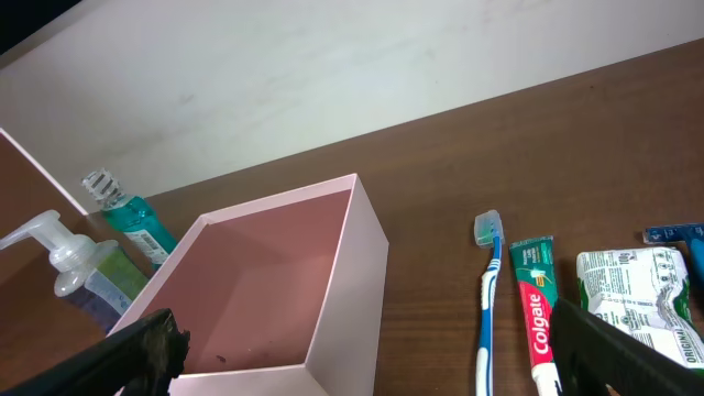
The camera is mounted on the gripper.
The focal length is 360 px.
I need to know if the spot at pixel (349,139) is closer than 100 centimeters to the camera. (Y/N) Y
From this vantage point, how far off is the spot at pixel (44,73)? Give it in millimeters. approximately 719 millimeters
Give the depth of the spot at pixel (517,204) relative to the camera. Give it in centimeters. approximately 35.5 centimeters
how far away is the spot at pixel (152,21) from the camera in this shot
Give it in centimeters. approximately 60.8 centimeters
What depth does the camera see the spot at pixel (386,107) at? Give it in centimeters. approximately 61.6 centimeters
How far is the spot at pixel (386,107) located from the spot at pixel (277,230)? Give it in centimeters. approximately 32.1 centimeters
